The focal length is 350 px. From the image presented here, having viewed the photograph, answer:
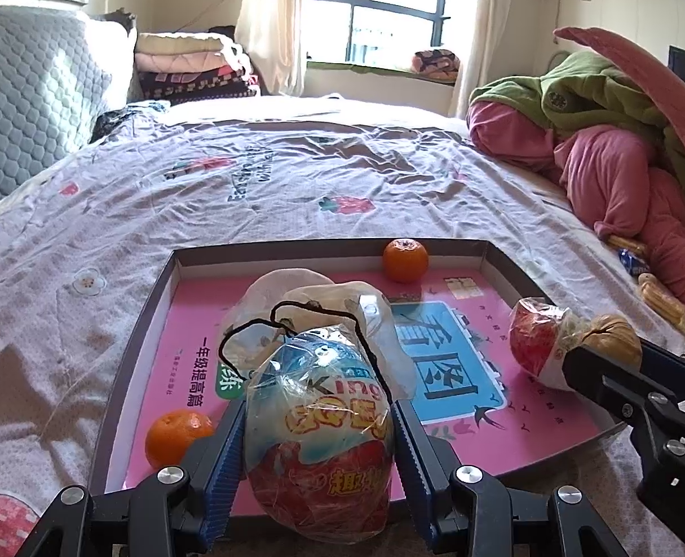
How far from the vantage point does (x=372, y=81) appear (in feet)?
8.247

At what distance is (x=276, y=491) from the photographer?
0.283ft

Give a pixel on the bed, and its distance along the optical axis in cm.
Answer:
[47, 280], 24.6 cm

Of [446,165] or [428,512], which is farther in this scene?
[446,165]

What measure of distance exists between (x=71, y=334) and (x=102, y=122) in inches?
45.15

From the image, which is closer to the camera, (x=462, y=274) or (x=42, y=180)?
(x=462, y=274)

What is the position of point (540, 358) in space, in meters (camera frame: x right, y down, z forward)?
(0.124, 0.046, 0.187)

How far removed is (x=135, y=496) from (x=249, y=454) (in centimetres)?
4.2

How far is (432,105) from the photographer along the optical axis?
2693 millimetres

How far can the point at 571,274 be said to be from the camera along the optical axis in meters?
0.375

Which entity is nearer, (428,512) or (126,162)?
(428,512)

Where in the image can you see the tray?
(143, 349)

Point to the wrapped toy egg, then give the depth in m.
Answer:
(319, 439), 0.088 m

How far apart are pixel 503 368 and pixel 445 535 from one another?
18.9 cm

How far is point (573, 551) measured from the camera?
0.041 metres

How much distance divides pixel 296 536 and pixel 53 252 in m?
0.372

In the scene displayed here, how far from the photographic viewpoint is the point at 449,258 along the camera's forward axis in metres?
0.328

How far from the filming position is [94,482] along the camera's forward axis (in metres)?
0.104

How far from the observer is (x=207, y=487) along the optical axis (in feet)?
0.216

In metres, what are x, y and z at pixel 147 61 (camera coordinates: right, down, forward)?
(-0.947, -1.139, 1.310)
